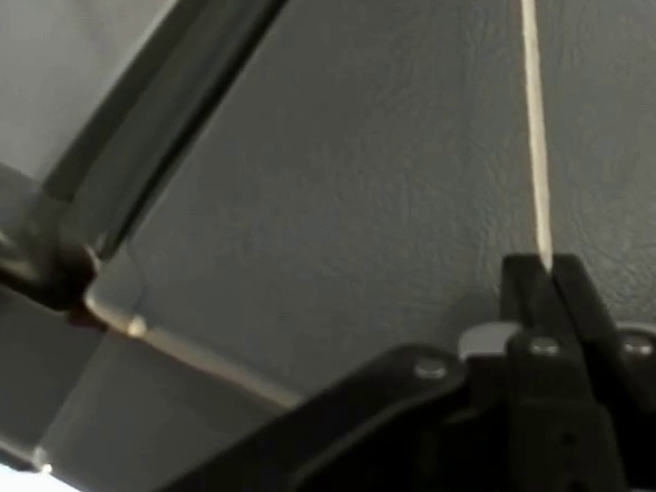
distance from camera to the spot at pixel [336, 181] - 18.5 centimeters
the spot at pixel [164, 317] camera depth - 17.2 centimeters
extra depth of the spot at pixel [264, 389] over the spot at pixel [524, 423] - 7.2 centimeters
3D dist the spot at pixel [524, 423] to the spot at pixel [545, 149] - 10.9 centimeters
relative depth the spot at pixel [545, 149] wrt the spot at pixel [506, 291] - 4.0 centimeters
